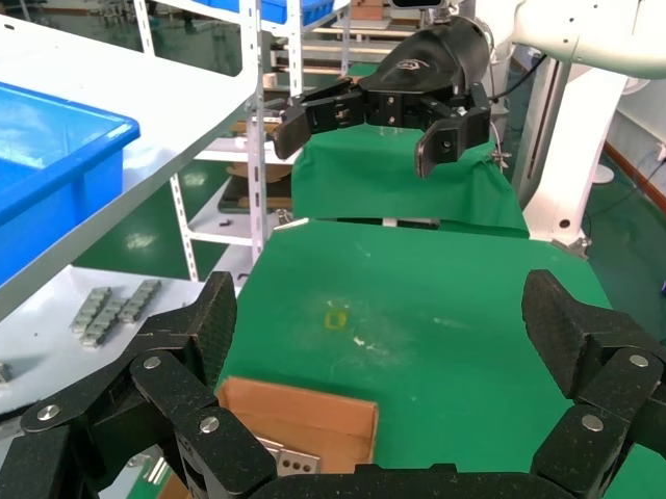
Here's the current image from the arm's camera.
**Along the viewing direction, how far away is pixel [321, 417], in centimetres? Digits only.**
51.2

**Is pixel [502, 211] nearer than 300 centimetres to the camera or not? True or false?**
True

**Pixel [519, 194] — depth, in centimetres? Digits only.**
190.1

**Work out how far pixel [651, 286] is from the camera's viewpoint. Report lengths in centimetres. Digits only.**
214.7

